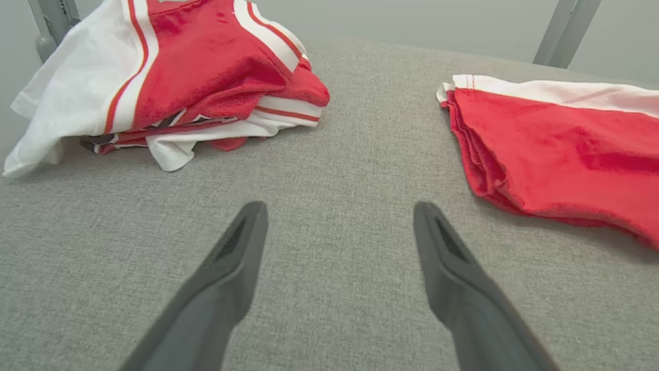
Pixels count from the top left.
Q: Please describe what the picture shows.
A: The picture shows two dark gripper fingers above a grey surface, with a crumpled red and white striped fabric item on the left and a folded red and white fabric item on the right.
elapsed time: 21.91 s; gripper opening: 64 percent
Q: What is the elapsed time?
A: The elapsed time is 21.91 s.
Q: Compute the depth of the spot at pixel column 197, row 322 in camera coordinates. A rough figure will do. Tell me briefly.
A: Maybe 0.07 m.
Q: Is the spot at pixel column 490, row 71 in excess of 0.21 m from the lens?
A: yes
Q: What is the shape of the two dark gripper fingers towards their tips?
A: Narrow and tapered
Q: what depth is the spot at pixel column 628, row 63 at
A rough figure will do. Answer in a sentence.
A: The camera is 0.72 m from the spot at pixel column 628, row 63.
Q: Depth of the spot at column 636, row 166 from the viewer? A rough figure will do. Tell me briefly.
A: It's roughly 0.24 m from the lens.
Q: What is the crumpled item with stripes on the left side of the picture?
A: It is a piece of fabric, apparently a garment.
